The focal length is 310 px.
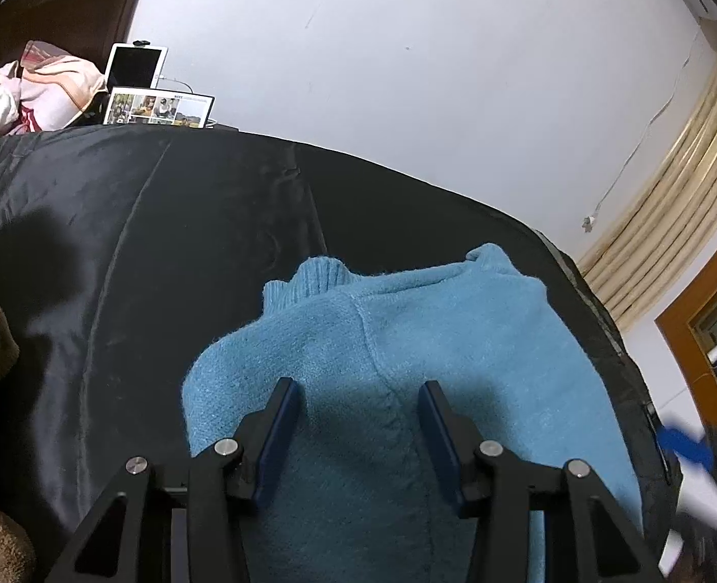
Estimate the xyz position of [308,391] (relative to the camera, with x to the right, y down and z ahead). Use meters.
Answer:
(-0.019, 0.037, 0.113)

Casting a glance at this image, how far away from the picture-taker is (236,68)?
70.8cm

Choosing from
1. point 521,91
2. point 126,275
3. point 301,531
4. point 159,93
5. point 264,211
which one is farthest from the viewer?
point 521,91

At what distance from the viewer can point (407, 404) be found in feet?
0.387

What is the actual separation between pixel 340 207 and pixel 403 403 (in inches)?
9.06

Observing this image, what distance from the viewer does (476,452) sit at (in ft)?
0.233

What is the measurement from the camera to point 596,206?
102.2cm

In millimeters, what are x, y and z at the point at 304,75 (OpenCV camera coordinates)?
(-156, -636, 753)

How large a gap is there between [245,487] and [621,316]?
4.606 ft

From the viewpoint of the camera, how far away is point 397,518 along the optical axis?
0.295 feet

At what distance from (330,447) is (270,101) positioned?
97.7 centimetres

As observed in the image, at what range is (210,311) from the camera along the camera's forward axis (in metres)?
0.168

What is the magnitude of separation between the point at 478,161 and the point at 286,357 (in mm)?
1048

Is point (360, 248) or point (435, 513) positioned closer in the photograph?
point (435, 513)

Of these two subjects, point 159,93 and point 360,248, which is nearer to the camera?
point 360,248

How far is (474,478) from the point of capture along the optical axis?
6.6 cm

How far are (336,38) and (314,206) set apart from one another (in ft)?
2.454

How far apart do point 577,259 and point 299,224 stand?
1348 millimetres

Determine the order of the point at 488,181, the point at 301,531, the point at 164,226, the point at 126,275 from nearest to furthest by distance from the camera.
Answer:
the point at 301,531 → the point at 126,275 → the point at 164,226 → the point at 488,181

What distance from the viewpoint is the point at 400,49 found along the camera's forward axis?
2.303ft

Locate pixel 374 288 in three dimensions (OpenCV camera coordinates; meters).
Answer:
(0.008, -0.002, 0.165)

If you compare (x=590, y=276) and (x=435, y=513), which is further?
(x=590, y=276)

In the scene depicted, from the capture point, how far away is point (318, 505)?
0.086 m
